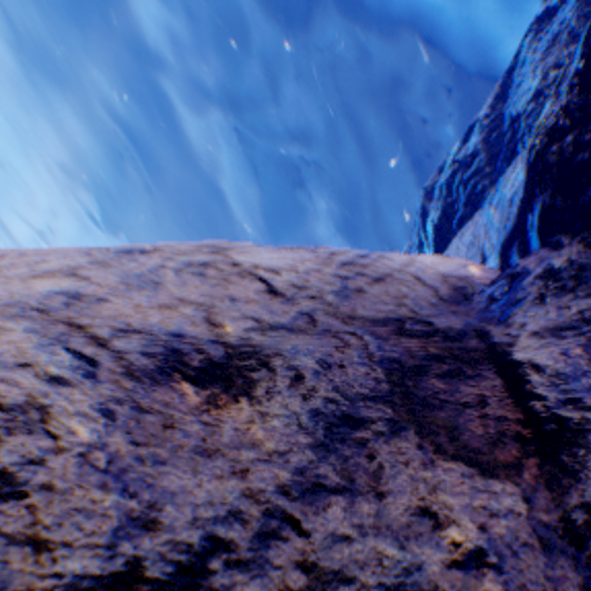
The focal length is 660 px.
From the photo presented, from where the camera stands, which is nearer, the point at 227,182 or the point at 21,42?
the point at 227,182

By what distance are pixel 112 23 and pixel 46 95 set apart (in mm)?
5053

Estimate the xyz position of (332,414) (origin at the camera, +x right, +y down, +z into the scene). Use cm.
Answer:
(11, 37, 193)

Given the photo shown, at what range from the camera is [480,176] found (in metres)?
3.96

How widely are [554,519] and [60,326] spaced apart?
1.52m

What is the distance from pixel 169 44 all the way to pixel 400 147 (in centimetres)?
505

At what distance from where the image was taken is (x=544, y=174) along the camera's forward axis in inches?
105

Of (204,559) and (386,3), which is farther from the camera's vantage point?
(386,3)

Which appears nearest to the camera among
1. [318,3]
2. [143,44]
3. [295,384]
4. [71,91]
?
[295,384]

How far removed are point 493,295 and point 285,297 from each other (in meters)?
0.84

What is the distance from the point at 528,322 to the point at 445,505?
0.87 meters

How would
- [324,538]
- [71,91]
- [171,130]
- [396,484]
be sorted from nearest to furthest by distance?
[324,538], [396,484], [171,130], [71,91]

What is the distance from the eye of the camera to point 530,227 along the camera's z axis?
114 inches

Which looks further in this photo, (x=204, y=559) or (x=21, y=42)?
(x=21, y=42)

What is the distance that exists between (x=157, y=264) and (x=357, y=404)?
0.89 meters

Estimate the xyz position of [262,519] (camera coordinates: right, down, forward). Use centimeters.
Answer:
(-8, 55, 154)

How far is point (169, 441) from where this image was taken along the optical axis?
160 centimetres

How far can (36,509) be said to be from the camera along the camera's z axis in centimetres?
124

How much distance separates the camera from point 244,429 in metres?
1.78

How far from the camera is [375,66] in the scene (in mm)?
9228

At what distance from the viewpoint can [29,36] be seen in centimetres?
1626

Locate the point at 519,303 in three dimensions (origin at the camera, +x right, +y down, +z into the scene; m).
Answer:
(0.85, 0.05, 2.47)

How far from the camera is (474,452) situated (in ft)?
6.49
